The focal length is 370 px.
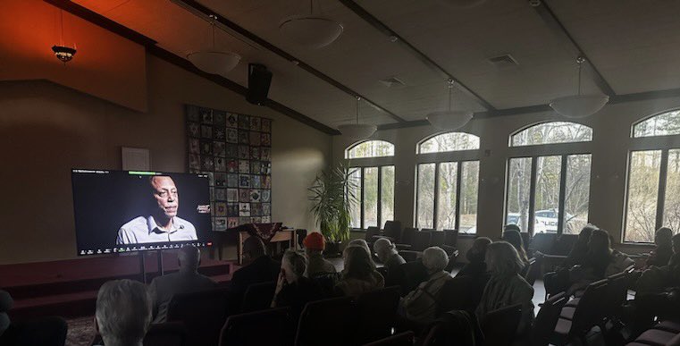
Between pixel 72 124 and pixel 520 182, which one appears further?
pixel 520 182

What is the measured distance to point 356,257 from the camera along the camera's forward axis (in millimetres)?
3023

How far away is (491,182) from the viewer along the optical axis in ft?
26.4

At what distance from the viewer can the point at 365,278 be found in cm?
301

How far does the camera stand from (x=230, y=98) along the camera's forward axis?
8.54 m

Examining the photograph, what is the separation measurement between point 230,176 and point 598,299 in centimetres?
714

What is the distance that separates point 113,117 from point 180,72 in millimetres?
1635

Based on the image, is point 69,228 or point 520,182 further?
point 520,182

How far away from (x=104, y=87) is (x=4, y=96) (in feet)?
4.43

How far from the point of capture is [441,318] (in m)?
1.80

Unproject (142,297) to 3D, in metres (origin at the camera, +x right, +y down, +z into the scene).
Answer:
(-0.82, 0.51, 1.54)

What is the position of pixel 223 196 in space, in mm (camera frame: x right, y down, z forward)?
(-2576, 515, 8273)

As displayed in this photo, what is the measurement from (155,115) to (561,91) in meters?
7.62

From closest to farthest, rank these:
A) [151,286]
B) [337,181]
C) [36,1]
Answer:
[151,286] < [36,1] < [337,181]

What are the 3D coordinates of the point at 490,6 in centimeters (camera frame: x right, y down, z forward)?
(187, -207, 464)

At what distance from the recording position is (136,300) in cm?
151

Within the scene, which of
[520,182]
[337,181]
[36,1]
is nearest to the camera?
[36,1]

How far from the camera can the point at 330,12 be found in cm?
534

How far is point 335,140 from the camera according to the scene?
10.8 meters

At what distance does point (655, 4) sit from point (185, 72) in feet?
25.4

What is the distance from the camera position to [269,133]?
30.3 ft

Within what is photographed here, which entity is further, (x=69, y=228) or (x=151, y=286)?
(x=69, y=228)

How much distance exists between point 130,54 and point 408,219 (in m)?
6.96
